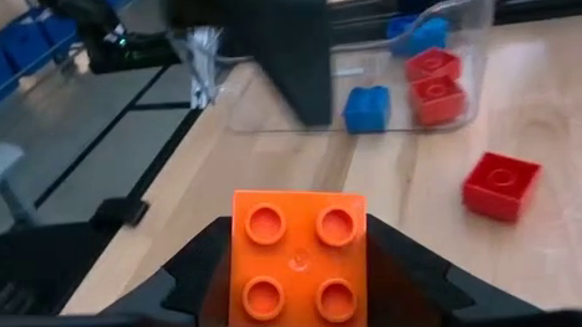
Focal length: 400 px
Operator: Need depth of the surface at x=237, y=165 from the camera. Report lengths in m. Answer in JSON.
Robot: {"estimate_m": 0.36}
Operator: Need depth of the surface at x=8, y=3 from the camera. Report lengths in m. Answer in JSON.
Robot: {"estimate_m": 2.88}
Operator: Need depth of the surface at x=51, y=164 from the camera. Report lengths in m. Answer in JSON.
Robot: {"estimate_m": 2.11}
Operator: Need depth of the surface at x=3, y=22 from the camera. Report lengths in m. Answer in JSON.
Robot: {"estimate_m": 2.87}
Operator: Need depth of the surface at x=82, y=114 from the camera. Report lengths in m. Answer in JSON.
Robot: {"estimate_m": 2.49}
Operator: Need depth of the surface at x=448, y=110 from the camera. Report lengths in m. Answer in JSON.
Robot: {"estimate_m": 0.31}
